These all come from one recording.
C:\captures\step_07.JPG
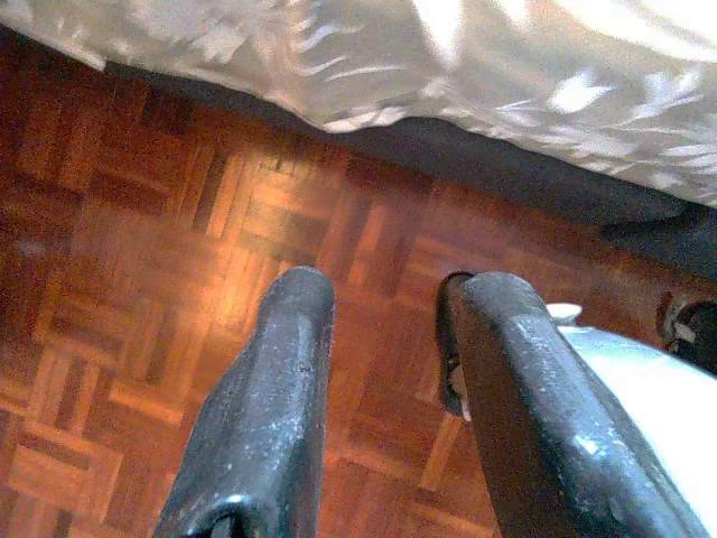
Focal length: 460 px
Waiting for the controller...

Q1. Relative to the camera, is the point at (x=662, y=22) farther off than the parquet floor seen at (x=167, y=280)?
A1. no

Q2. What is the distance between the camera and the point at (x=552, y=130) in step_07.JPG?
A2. roughly 31 cm

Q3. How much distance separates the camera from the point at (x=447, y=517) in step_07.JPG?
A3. roughly 70 cm

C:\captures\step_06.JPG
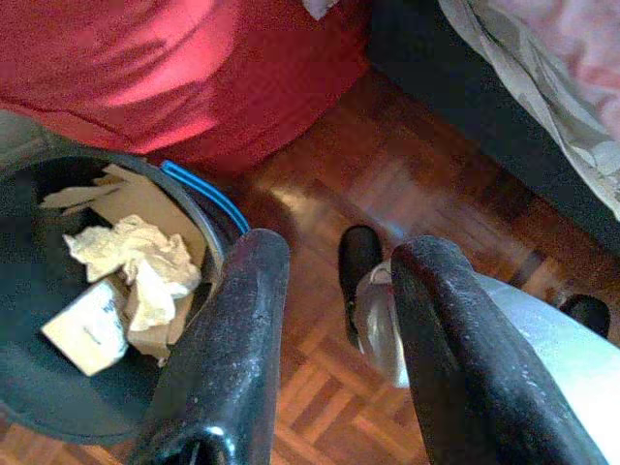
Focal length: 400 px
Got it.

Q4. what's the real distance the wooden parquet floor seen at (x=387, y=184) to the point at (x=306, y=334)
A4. roughly 28 cm

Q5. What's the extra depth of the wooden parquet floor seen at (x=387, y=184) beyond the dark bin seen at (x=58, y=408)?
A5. roughly 21 cm

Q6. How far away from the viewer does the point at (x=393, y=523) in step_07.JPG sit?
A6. roughly 72 cm

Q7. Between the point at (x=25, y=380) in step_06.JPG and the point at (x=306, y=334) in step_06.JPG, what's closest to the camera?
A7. the point at (x=25, y=380) in step_06.JPG

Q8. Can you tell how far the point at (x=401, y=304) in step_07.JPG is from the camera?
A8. roughly 69 cm

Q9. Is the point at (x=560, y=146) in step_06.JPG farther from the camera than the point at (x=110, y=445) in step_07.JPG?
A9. no

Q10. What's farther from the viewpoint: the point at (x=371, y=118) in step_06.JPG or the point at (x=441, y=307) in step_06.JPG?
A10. the point at (x=371, y=118) in step_06.JPG

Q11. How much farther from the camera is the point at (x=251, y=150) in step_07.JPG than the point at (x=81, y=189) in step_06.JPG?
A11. 31 cm

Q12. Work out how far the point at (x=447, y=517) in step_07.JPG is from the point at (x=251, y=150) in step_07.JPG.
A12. roughly 65 cm

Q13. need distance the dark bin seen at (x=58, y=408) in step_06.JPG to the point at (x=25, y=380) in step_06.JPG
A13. roughly 5 cm

